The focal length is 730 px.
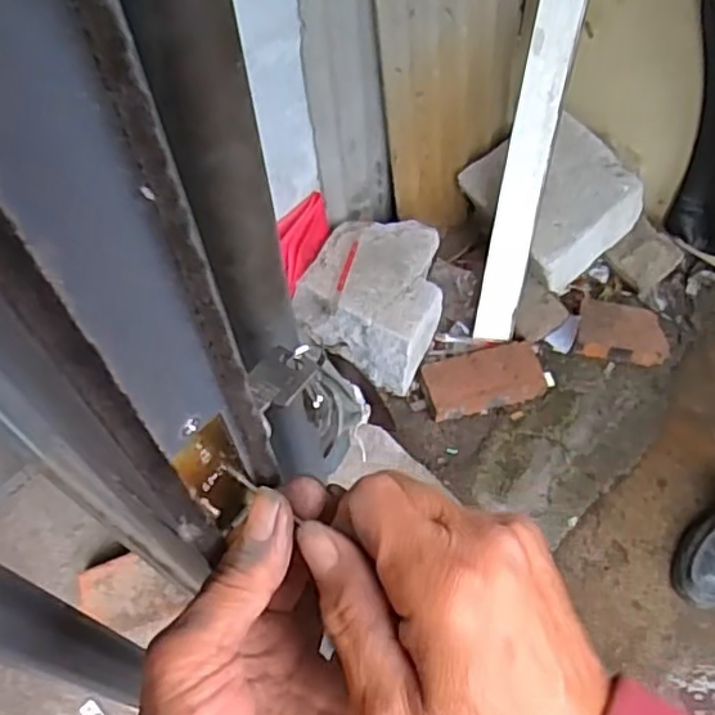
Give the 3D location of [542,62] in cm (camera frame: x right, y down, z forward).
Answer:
(27.4, -43.9, 108.8)

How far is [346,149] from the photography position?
3.907 ft

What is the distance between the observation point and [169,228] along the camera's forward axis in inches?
6.07

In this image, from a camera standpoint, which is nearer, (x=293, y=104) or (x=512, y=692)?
(x=512, y=692)

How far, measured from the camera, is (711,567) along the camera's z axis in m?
1.14

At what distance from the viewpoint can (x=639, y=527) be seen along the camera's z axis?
1218 millimetres

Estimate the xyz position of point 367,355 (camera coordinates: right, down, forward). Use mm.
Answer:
(16, -3, 1249)

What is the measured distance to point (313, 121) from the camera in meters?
1.11

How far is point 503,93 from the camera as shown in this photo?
123.0 cm

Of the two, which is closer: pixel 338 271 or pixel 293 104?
pixel 293 104

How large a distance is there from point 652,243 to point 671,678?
72.5 cm

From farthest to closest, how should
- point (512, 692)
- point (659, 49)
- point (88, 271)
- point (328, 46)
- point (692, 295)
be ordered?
point (692, 295)
point (659, 49)
point (328, 46)
point (512, 692)
point (88, 271)

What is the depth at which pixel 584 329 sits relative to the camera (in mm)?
1323

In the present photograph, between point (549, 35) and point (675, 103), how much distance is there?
0.29 m

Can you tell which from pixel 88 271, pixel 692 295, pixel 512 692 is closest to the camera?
pixel 88 271

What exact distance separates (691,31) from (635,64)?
0.10 meters

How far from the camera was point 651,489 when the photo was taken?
1241mm

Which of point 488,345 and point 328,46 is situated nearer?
point 328,46

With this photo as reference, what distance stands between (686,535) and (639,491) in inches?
3.84

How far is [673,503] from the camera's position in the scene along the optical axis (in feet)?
4.02

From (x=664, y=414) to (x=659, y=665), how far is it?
417 millimetres

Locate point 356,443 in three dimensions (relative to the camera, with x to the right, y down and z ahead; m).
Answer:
(-0.001, 0.138, 1.178)

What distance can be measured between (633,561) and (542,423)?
0.879 feet
